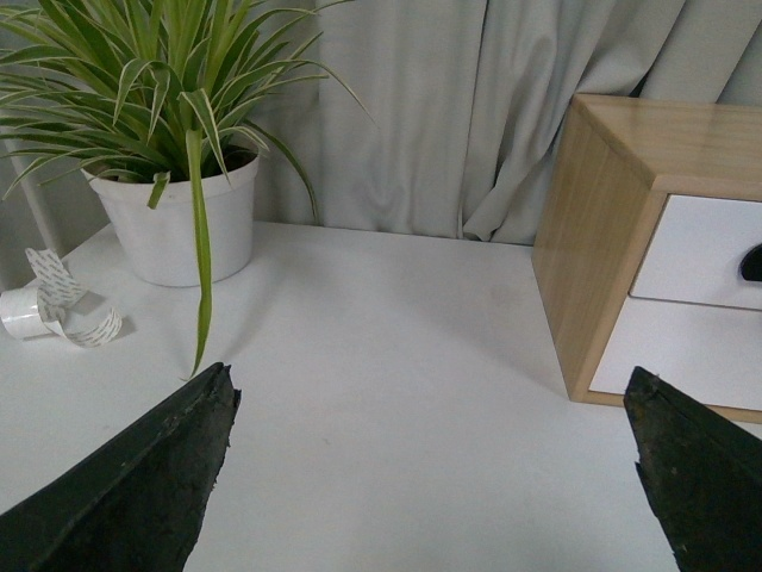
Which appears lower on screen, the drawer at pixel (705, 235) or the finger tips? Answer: the finger tips
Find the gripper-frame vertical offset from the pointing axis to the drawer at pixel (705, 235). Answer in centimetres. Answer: down by 5.6 cm
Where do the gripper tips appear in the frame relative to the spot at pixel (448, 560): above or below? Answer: above
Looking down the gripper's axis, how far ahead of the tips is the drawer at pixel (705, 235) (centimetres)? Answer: approximately 21.6 cm
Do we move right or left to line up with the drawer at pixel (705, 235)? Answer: right
